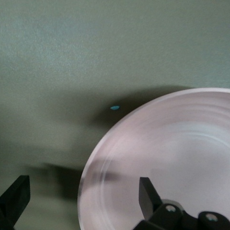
State the lateral offset of the pink plate at <181, 158> with respect to the gripper tips. Answer in millimeters. right by 89
In gripper-forward terms, how far away is the pink plate at <181, 158> from the tips (millimeters)? 8
How big a vertical shift, in the end effector's frame, aims the gripper at the pink plate at <181, 158> (millimeters)? up by 24
